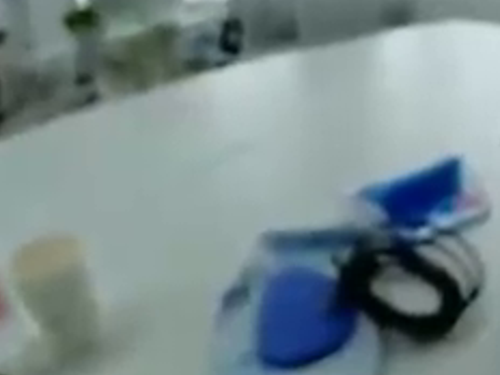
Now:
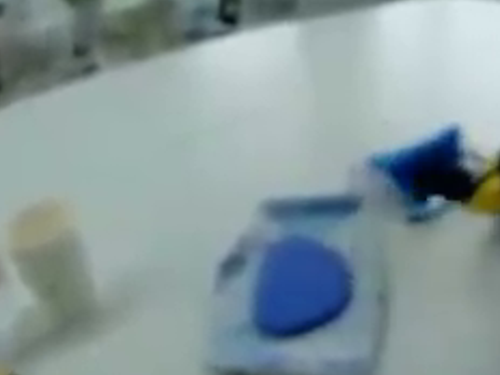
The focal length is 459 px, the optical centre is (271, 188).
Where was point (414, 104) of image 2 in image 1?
[415, 133]
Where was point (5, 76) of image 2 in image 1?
[8, 104]
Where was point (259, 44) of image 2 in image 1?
[261, 74]
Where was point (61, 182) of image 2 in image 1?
[65, 213]
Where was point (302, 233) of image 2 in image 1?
[304, 265]
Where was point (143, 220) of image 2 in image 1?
[147, 253]
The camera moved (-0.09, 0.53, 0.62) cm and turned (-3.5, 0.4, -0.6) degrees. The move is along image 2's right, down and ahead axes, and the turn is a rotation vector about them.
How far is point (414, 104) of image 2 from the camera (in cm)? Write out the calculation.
In image 1: (415, 133)
Lens distortion: too large to triangulate
Estimated depth: about 69.1 cm
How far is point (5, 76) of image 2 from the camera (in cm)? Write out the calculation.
In image 1: (8, 104)
Lens distortion: too large to triangulate
Estimated depth: about 211.3 cm
